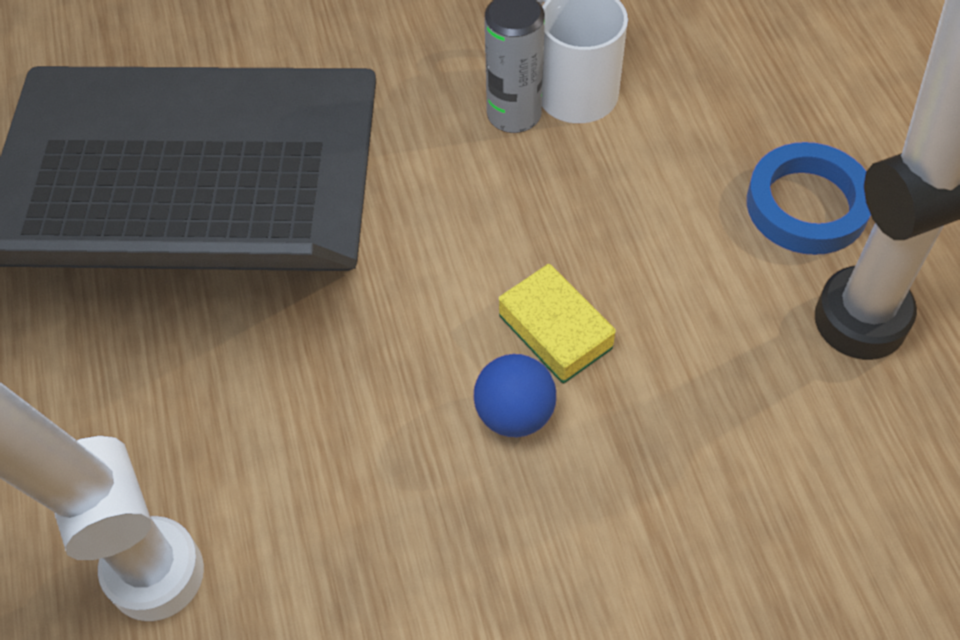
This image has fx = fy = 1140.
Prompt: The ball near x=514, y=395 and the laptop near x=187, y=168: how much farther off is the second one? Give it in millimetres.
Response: about 189 mm

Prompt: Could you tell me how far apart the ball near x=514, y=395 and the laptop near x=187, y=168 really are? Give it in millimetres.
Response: about 407 mm

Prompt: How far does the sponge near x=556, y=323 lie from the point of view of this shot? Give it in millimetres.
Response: about 949 mm

